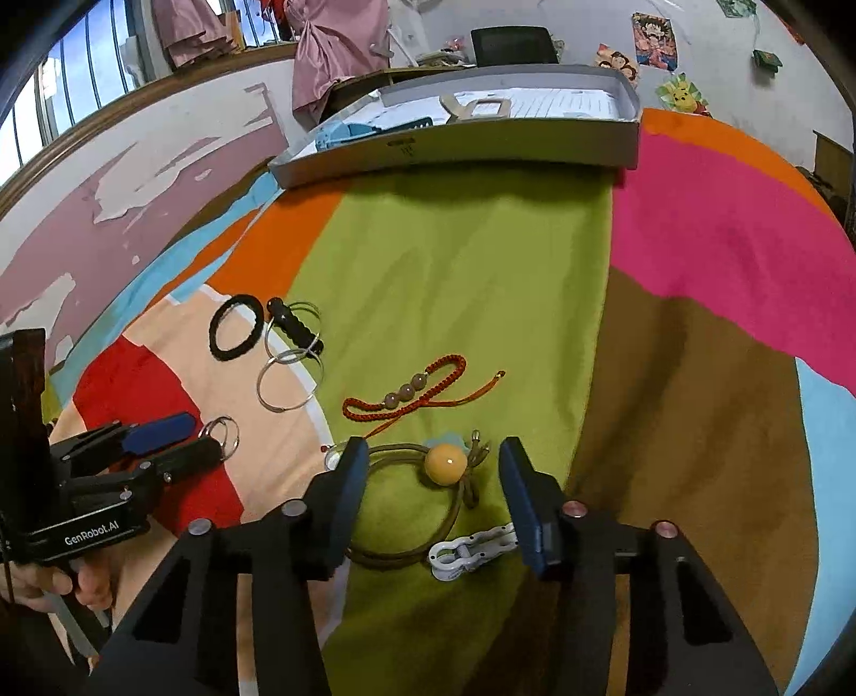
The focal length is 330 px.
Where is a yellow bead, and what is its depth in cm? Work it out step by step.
Location: (445, 464)
Endpoints: (441, 486), (449, 443)
Apparent size = √((449 - 441)² + (486 - 443)²) = 44 px
Physical size ≈ 1.8 cm
Depth = focal length · physical size / apparent size = 330 · 1.8 / 44 = 13.5 cm
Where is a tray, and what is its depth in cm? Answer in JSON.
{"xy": [481, 144], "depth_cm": 17.8}
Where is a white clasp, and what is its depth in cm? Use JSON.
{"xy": [471, 551], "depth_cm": 10.6}
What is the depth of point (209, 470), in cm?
14.6
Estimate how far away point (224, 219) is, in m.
0.715
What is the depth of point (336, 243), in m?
0.228
